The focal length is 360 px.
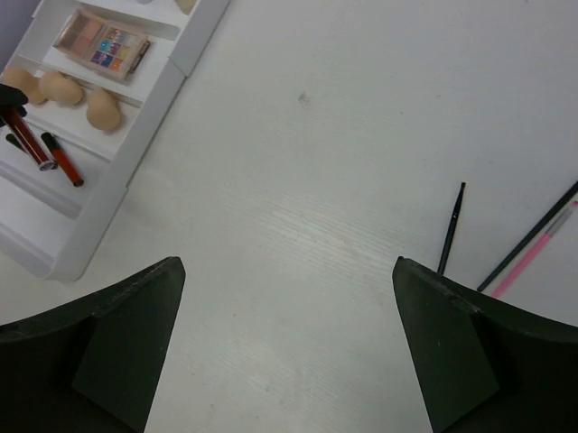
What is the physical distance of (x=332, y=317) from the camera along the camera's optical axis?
1.091 ft

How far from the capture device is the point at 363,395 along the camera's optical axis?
1.015ft

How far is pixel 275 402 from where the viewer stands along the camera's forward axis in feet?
1.077

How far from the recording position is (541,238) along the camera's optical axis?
297 millimetres

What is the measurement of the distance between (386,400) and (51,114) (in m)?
0.552

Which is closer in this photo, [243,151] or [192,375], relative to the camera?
[192,375]

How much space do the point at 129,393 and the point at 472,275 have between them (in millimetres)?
293

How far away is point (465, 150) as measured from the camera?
33.4cm

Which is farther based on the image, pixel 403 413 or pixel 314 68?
pixel 314 68

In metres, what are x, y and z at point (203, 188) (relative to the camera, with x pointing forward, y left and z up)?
(0.405, 0.093, 0.031)

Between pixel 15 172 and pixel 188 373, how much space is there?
14.98 inches

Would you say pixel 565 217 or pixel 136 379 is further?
pixel 565 217

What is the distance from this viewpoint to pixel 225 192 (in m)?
0.396

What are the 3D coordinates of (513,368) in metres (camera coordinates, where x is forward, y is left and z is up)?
(0.068, -0.044, -0.030)

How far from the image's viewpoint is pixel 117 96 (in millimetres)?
457

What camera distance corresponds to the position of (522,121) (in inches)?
12.85

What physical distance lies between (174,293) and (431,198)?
0.268 m
